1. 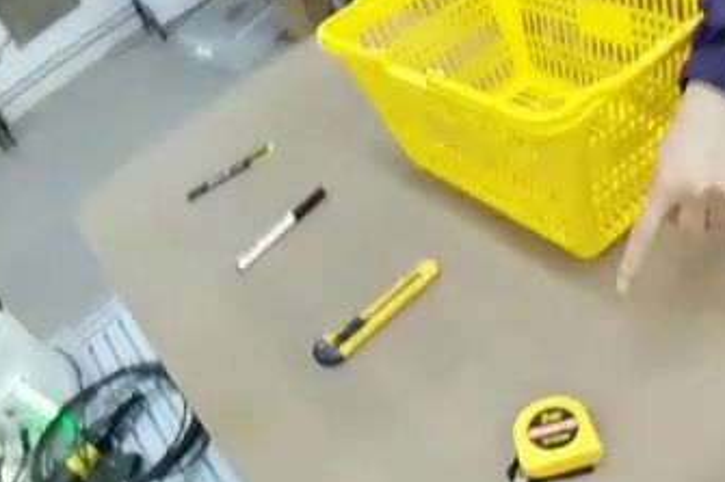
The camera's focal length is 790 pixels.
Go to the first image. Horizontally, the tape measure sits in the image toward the right.
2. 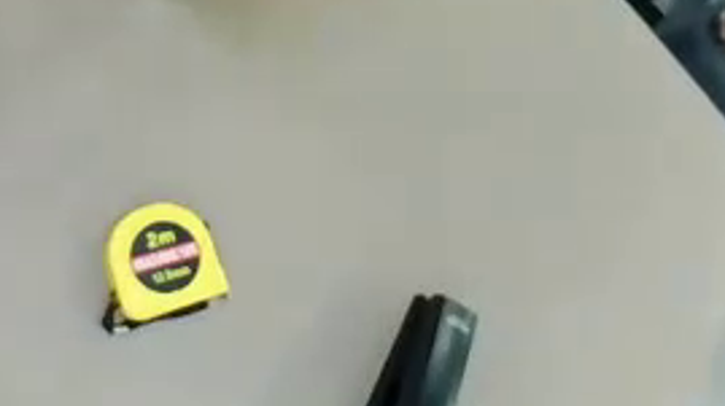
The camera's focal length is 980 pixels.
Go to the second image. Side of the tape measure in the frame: left.
